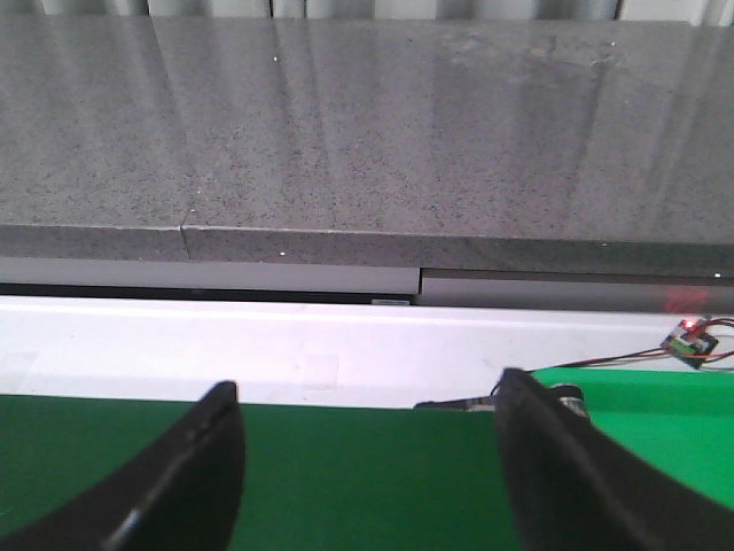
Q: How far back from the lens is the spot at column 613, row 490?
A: 7.1 centimeters.
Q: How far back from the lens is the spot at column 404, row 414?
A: 39.0 centimeters.
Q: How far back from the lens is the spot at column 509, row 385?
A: 10.6 centimeters.
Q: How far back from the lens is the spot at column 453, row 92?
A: 76.5 centimeters.
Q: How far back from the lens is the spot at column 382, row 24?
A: 102.0 centimeters.
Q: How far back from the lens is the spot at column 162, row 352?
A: 53.0 centimeters.
